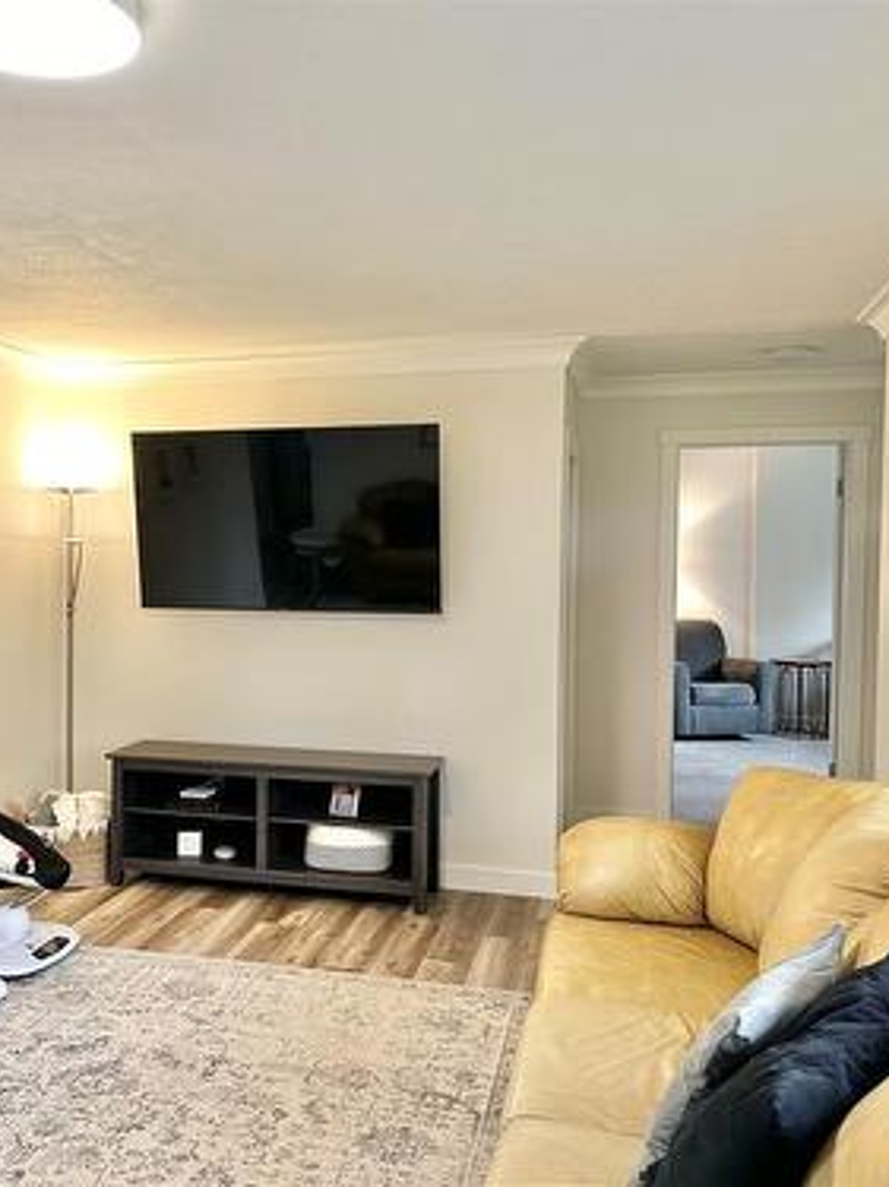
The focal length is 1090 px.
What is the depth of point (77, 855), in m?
4.797
